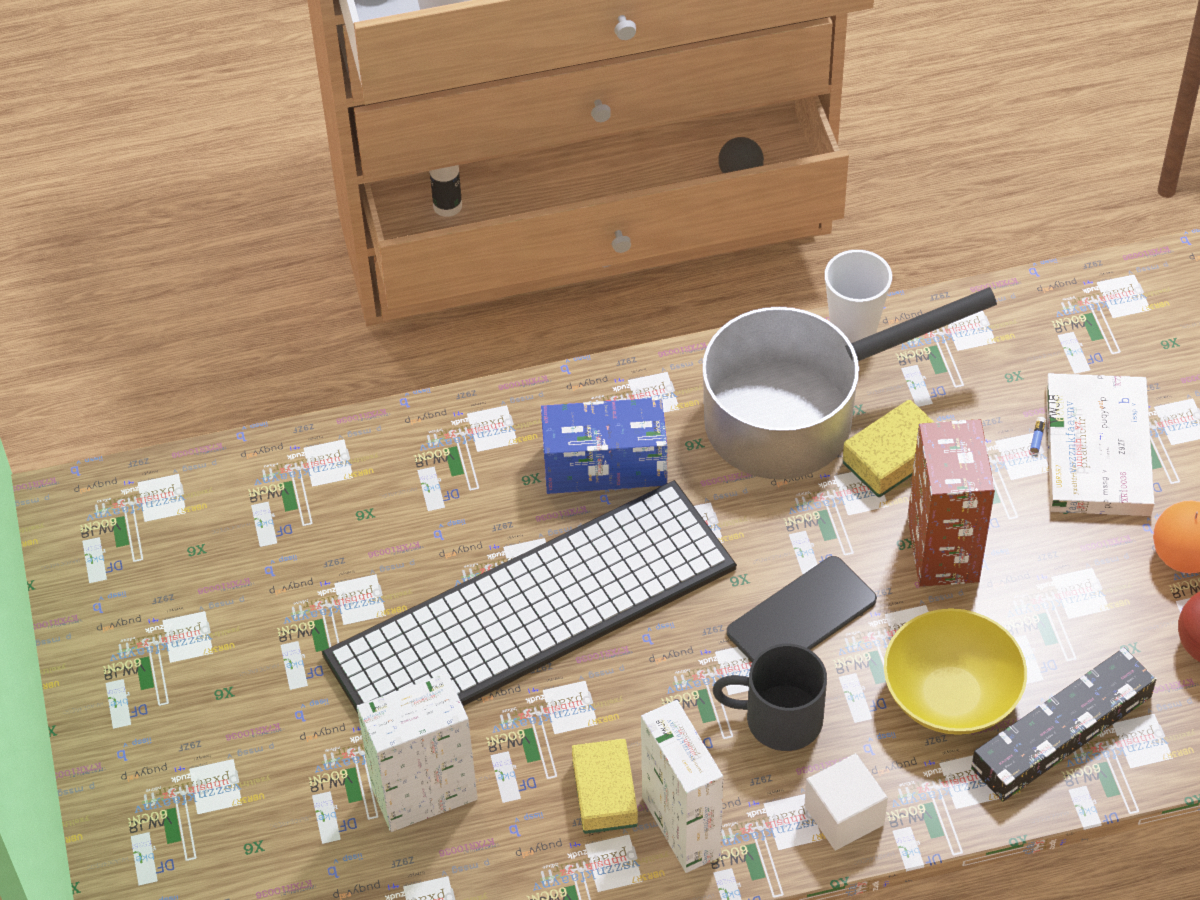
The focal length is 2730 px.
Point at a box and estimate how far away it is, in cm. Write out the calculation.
Pixel: (1063, 724)
Endpoints: (982, 780), (1143, 667)
Apparent size = sqrt((1143 - 982)^2 + (780 - 667)^2) = 197 px
Real size ≈ 21.1 cm
Distance from the camera = focal length * real size / apparent size = 2730 * 21.1 / 197 = 292.4 cm
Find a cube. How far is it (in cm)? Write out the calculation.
Pixel: (845, 801)
Endpoints: (828, 768), (863, 835)
Apparent size = sqrt((863 - 828)^2 + (835 - 768)^2) = 76 px
Real size ≈ 7.8 cm
Distance from the camera = focal length * real size / apparent size = 2730 * 7.8 / 76 = 280.2 cm
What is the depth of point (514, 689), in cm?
286.5
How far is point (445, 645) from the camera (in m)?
2.88
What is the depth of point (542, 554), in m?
2.94
